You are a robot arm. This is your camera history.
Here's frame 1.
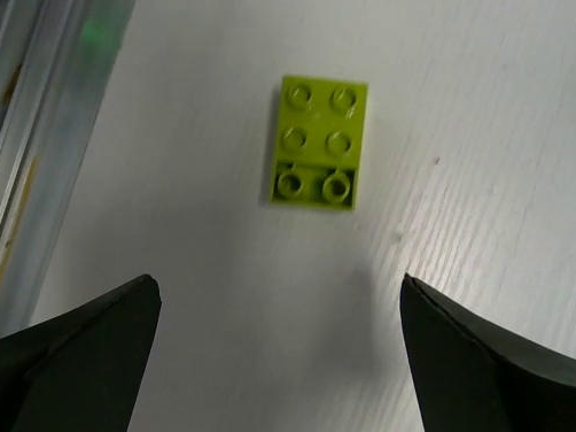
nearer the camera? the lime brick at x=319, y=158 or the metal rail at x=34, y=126 The lime brick
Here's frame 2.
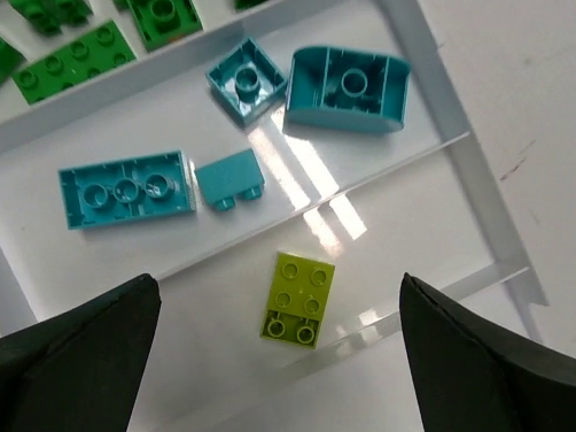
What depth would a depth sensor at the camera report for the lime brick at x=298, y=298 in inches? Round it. Approximately 10 inches
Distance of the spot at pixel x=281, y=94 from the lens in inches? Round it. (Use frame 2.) Approximately 10 inches
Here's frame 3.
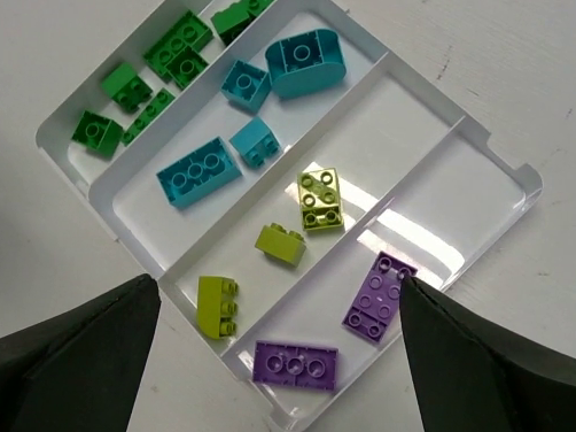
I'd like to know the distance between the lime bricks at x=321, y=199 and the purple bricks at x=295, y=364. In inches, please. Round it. Approximately 5 inches
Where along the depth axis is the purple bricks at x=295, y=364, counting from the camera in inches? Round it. Approximately 13 inches
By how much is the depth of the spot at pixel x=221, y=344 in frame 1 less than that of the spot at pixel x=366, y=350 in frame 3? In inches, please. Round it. 6 inches
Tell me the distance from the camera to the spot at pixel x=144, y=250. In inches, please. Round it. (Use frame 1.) Approximately 7 inches
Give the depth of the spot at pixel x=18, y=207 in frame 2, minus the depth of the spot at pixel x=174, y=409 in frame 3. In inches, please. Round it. -4 inches
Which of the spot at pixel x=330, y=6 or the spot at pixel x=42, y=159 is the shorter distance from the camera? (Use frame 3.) The spot at pixel x=330, y=6
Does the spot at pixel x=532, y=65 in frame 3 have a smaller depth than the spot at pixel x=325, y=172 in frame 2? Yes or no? No
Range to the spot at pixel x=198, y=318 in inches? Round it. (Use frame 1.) Approximately 7 inches
